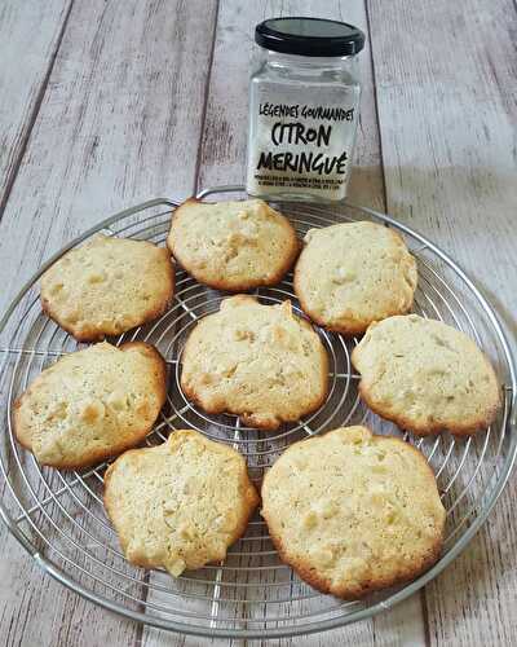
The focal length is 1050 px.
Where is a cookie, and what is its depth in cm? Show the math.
Location: (353, 511)
Edge pixels: (263, 484), (442, 538)
Span in pixels = sqrt((442 - 263)^2 + (538 - 484)^2) = 187 px
True span ≈ 9.1 cm
Depth = focal length * true span / span in pixels = 1050 * 9.1 / 187 = 51.1 cm
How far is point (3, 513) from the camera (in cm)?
52.7
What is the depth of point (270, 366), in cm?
55.4
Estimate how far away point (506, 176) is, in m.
0.698
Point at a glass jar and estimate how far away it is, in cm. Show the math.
Location: (303, 109)
Edge pixels: (295, 199), (312, 18)
Span in pixels = sqrt((312 - 295)^2 + (199 - 18)^2) = 182 px
True span ≈ 10.5 cm
Depth = focal length * true span / span in pixels = 1050 * 10.5 / 182 = 60.6 cm
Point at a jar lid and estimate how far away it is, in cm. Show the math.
Location: (309, 36)
Edge pixels: (255, 32), (363, 40)
Span in pixels = sqrt((363 - 255)^2 + (40 - 32)^2) = 108 px
True span ≈ 6.0 cm
Depth = focal length * true span / span in pixels = 1050 * 6.0 / 108 = 58.3 cm
